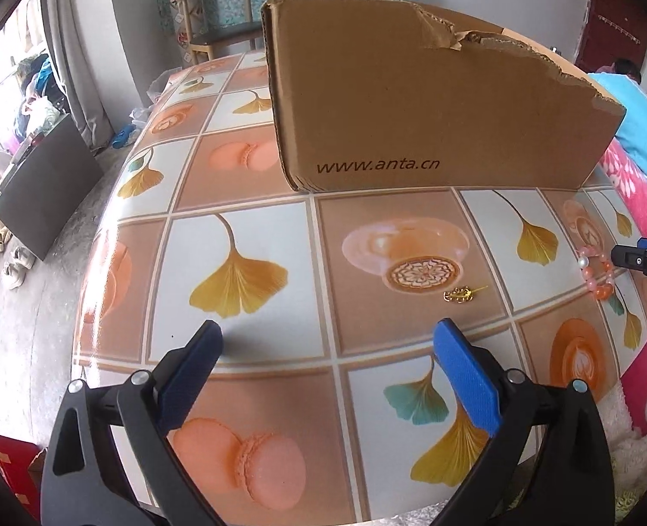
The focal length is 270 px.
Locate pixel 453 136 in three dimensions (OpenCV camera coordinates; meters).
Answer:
(0.074, -0.071, 0.125)

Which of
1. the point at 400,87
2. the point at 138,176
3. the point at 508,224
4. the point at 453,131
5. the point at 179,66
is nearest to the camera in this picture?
the point at 400,87

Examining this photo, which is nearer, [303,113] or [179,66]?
[303,113]

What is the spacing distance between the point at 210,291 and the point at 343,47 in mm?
129

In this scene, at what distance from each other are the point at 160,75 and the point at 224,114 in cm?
150.8

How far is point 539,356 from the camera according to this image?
10.2cm

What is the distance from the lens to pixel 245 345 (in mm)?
113

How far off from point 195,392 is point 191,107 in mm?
290

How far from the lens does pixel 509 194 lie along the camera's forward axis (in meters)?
0.162

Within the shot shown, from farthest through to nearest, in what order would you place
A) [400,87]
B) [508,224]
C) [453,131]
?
1. [508,224]
2. [453,131]
3. [400,87]

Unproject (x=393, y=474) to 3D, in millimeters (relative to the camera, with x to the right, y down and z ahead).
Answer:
(28, 89, 82)

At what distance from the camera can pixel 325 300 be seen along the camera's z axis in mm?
125

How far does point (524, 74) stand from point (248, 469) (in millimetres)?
231

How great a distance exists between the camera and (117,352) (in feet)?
0.345

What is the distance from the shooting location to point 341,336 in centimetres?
11.6

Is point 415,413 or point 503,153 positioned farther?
point 503,153

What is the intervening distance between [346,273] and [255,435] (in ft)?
0.289

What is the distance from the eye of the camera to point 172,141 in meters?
0.199

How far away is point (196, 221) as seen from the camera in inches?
5.91

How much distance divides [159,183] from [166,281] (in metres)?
0.092

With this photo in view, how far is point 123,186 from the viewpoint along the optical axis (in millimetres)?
173

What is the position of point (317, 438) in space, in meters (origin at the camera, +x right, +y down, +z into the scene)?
(-0.003, 0.073, 0.092)

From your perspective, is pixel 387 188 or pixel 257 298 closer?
pixel 257 298
